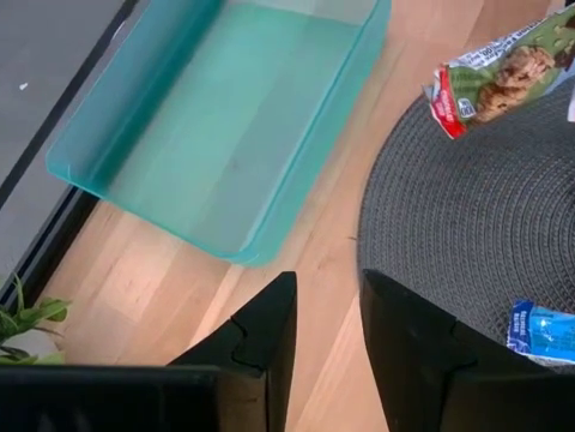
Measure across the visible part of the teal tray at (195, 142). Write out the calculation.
Physical size ≈ 19.5 cm
Edge pixels: (126, 39), (333, 143)
Size in the image = √((333 - 126)² + (143 - 39)²) = 232 px
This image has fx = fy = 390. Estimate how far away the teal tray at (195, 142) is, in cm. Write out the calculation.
Depth = focal length · physical size / size in the image = 390 · 19.5 / 232 = 32.8 cm
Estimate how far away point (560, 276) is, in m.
0.242
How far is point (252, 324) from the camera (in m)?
0.072
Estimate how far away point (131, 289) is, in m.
0.312
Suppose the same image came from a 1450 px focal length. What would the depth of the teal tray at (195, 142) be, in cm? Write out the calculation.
Depth = focal length · physical size / size in the image = 1450 · 19.5 / 232 = 121.9 cm
